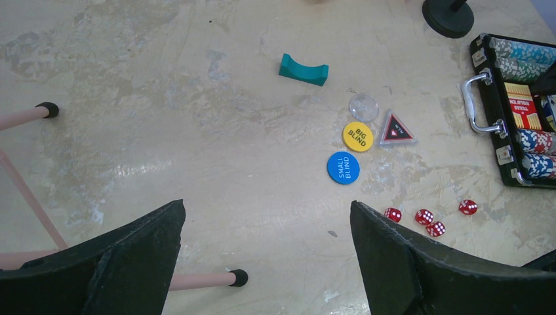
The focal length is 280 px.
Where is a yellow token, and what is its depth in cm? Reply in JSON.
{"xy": [358, 138], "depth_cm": 43.9}
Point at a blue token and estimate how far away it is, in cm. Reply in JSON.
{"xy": [342, 165], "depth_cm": 41.8}
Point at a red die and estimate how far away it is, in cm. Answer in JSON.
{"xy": [423, 216], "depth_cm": 40.6}
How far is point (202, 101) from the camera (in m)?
0.41
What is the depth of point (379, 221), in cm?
11.3
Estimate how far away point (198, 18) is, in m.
0.46
